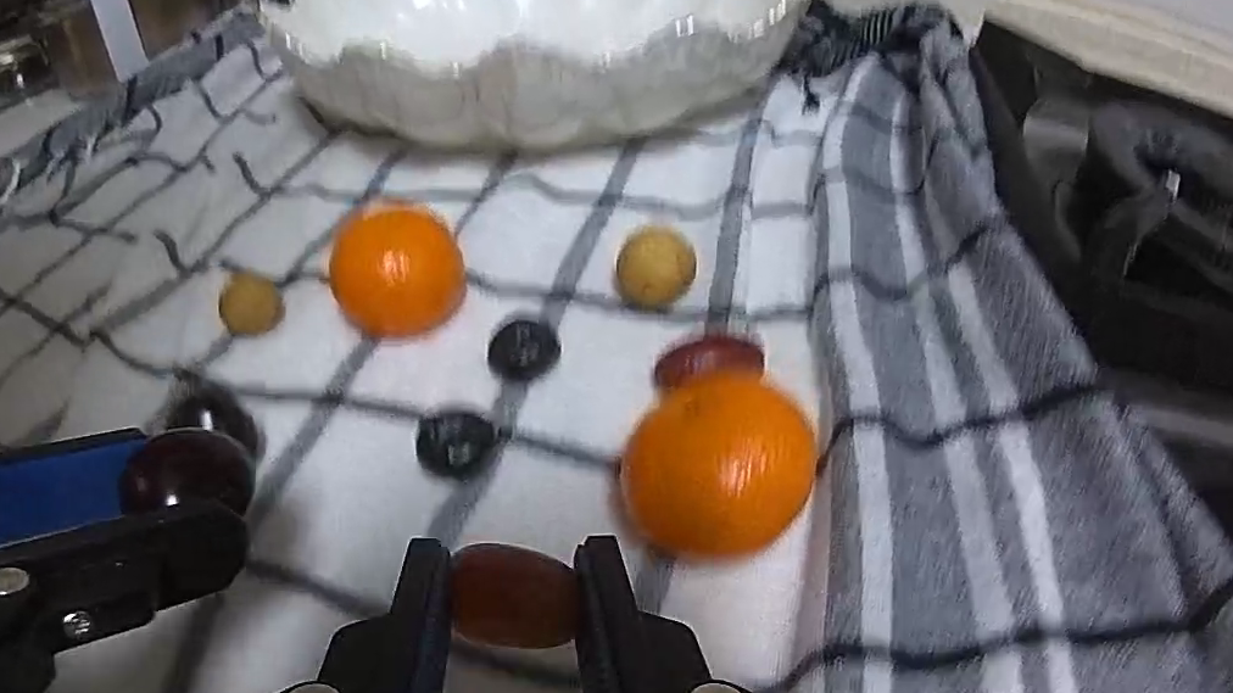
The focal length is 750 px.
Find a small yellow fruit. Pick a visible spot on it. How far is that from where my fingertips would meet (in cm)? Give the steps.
Where the fingertips would meet: at (517, 562), depth ≈ 12.9 cm
Small yellow fruit: at (658, 263), depth ≈ 23.3 cm
Ahead = object depth − fingertip depth = 23.3 − 12.9 = 10.4 cm
Right of the fingertips ≈ 4.5 cm
Down from the fingertips ≈ -6.6 cm
Total distance = √(ahead² + right² + down²) = √(10.4² + 4.5² + (-6.6)²) = 13.1 cm
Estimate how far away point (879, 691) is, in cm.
13.0
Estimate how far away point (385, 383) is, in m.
0.233
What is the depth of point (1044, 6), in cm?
36.2
